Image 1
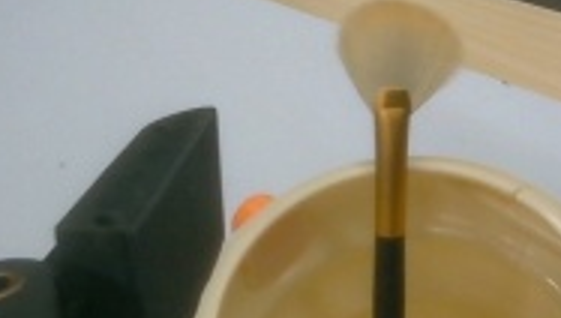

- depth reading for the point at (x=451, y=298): 19.1 cm
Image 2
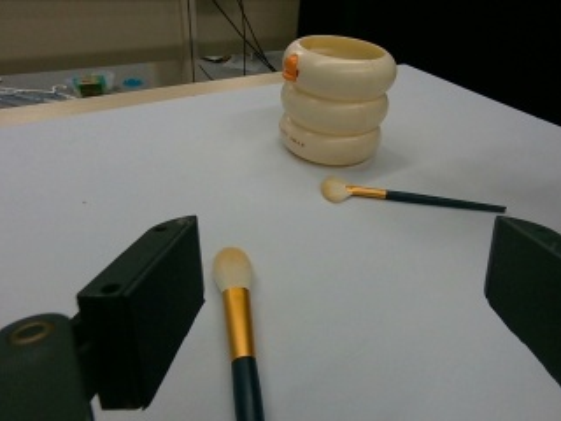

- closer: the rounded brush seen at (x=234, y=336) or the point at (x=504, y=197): The rounded brush seen at (x=234, y=336)
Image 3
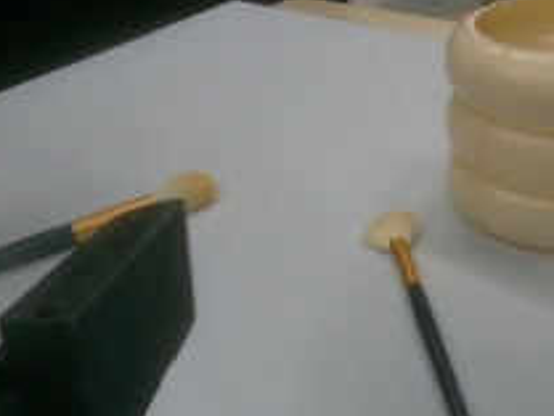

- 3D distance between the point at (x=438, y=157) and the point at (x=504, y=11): 10.2 cm
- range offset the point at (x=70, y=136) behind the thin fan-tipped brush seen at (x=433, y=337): 22.0 cm
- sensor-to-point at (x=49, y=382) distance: 6.8 cm
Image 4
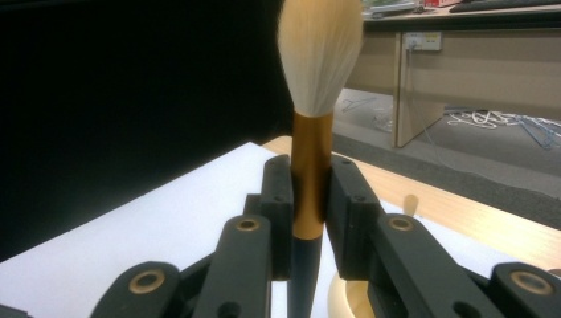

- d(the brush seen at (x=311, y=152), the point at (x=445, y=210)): 40.1 cm
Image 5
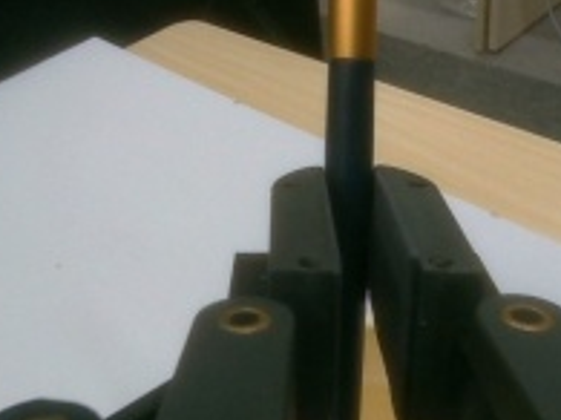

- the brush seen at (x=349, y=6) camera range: 8.3 cm
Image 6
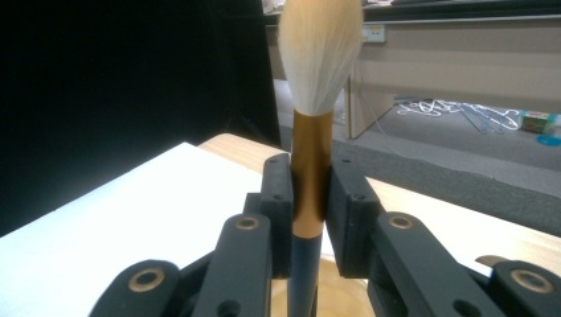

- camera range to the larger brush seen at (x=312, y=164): 9.3 cm
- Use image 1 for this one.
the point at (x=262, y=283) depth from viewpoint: 16.5 cm
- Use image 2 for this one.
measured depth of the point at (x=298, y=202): 31.9 cm
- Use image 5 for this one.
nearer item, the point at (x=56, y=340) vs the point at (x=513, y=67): The point at (x=56, y=340)
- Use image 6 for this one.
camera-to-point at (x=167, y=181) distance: 48.0 cm
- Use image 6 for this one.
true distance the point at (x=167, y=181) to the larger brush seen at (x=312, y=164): 43.7 cm
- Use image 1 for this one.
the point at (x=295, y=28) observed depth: 39.0 cm
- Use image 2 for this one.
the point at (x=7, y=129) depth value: 38.5 cm
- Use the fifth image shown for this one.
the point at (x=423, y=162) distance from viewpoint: 38.6 cm
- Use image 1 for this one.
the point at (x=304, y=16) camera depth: 39.7 cm
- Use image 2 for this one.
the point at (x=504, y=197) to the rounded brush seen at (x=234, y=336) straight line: 28.8 cm
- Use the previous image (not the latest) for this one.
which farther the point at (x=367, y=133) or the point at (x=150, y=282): The point at (x=150, y=282)
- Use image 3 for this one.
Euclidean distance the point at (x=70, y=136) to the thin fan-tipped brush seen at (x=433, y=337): 32.8 cm
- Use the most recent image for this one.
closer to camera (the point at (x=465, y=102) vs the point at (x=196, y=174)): The point at (x=196, y=174)
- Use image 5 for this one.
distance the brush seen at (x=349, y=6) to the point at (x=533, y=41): 188.3 cm
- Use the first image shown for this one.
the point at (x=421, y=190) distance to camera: 16.5 cm
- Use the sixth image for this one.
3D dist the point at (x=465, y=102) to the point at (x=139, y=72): 142.0 cm
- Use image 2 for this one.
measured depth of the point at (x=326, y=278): 25.2 cm
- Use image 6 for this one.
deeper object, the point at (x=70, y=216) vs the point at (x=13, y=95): The point at (x=13, y=95)
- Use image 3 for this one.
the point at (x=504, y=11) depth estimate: 27.7 cm
